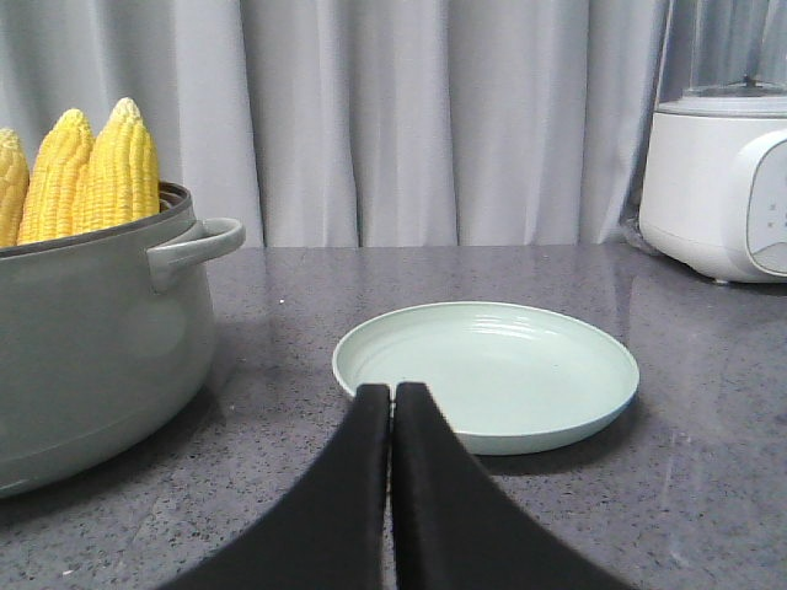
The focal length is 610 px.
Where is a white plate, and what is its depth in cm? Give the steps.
Location: (523, 380)
Edge pixels: (334, 370), (636, 386)
Size in the image = √((636 − 334)² + (386 − 370)²) = 302 px
Physical size ≈ 18.7 cm
Depth = focal length × physical size / size in the image = 610 × 18.7 / 302 = 37.8 cm
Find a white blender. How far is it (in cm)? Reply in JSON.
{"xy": [715, 191], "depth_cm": 58.9}
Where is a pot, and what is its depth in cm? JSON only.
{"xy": [107, 312], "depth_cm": 30.9}
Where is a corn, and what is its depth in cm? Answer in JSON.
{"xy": [62, 160], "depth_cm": 42.6}
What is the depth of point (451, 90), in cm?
74.3
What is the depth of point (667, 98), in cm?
70.3
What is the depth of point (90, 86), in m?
0.75
